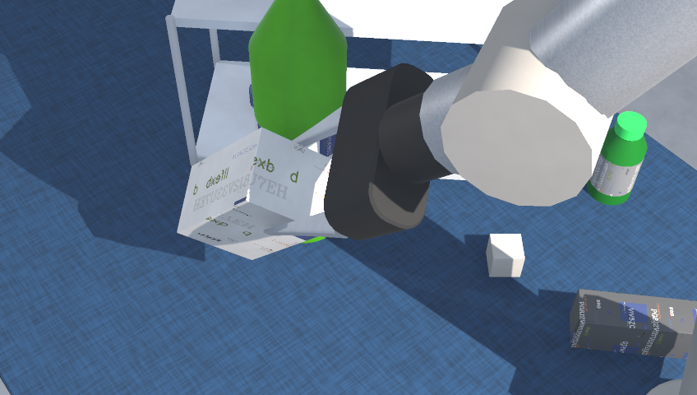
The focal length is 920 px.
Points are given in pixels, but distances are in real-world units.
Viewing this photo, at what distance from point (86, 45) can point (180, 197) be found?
29.1cm

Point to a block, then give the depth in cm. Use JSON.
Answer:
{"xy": [505, 255], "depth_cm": 92.4}

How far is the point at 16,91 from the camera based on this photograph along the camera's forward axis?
1.111 meters

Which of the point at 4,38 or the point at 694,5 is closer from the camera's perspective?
the point at 694,5

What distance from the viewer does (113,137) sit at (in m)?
1.064

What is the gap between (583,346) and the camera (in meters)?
0.888

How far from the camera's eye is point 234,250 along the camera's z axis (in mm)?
858

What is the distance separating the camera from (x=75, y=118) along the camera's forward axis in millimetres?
1084

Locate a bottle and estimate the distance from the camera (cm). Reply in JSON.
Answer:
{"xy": [619, 160], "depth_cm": 95.7}

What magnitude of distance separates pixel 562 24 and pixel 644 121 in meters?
0.479

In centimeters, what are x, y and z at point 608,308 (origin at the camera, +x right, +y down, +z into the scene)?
(24.6, 10.4, 86.9)

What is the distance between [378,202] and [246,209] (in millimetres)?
165

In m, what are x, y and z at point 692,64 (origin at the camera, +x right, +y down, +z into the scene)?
(0.801, -0.309, 2.142)

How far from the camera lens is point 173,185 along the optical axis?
1018mm

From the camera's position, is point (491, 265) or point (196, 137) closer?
point (491, 265)

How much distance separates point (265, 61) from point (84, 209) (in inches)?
12.59

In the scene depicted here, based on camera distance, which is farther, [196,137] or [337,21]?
[196,137]

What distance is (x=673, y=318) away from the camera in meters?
0.863

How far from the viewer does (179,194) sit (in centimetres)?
101.0
